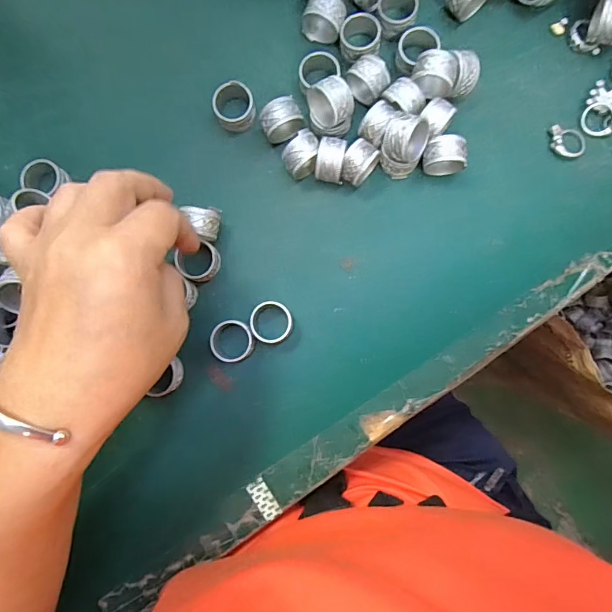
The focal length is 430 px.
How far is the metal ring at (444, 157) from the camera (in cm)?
28.7
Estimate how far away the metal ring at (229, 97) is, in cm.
29.4
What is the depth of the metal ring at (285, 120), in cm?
29.0
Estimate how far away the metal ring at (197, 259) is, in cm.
28.7
